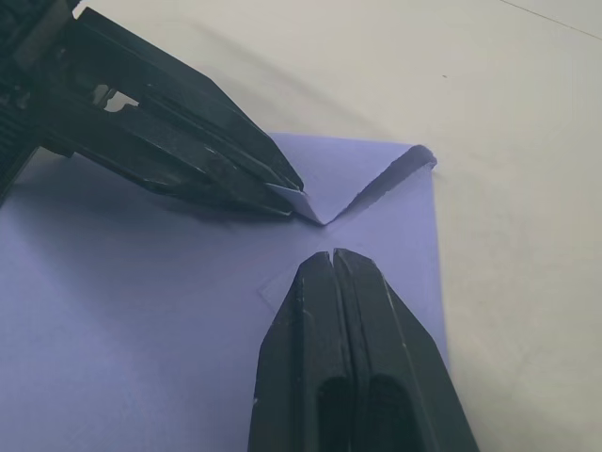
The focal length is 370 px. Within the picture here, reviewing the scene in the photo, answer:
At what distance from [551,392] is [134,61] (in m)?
0.134

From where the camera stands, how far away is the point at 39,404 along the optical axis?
82mm

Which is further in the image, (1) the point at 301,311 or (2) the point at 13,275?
(2) the point at 13,275

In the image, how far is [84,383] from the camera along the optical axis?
8.4 centimetres

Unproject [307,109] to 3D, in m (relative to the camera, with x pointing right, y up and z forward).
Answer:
(0.002, 0.045, 0.145)

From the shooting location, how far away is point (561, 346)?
0.090 meters

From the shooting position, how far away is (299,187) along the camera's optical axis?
0.361 ft

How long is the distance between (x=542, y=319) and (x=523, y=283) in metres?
0.010

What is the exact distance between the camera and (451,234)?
0.109m

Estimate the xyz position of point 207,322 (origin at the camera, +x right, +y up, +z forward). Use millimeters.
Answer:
(-23, -25, 91)

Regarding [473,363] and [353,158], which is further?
[353,158]

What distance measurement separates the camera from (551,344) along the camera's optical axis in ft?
0.297

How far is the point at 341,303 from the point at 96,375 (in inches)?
2.41

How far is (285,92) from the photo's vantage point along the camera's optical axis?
0.152m

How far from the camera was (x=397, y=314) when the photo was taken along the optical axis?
0.068 m

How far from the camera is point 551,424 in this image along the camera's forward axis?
0.264 feet

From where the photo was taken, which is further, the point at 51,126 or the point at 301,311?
the point at 51,126

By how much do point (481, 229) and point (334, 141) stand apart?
5.6 cm

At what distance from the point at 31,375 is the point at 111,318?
2.1 cm

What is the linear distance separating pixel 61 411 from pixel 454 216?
0.114 metres

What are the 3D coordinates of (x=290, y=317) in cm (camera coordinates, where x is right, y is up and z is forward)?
(-0.2, -1.8, 7.0)
